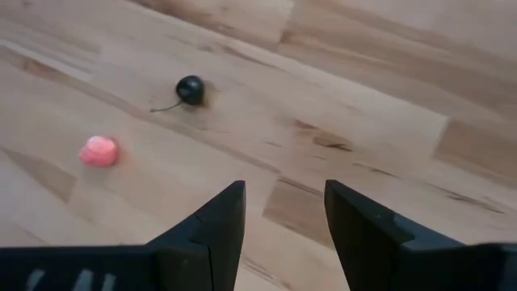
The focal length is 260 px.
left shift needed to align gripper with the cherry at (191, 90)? yes
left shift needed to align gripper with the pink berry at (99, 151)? yes
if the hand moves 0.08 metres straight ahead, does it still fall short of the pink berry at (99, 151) yes
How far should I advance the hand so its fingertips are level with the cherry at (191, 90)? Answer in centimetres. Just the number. 12.4
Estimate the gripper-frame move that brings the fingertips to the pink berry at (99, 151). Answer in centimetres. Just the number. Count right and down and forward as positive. [-16.3, 3.3, 12.6]
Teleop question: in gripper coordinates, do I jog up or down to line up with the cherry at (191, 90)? up
